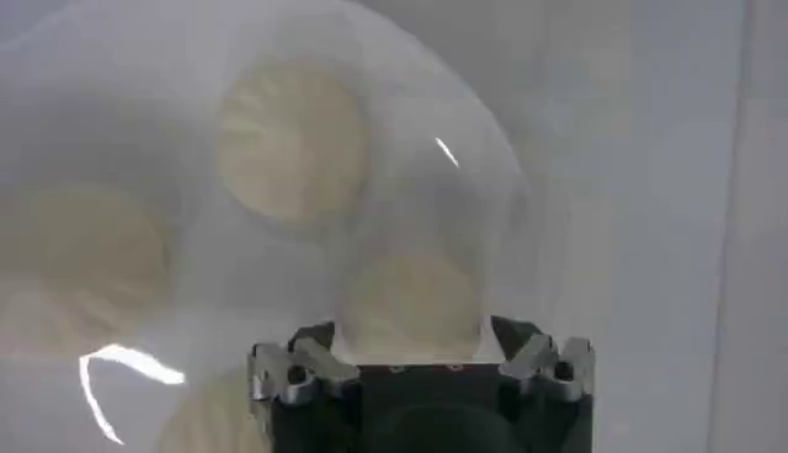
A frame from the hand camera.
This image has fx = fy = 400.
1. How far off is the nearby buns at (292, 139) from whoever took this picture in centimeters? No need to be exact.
22 cm
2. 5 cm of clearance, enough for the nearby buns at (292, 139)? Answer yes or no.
no
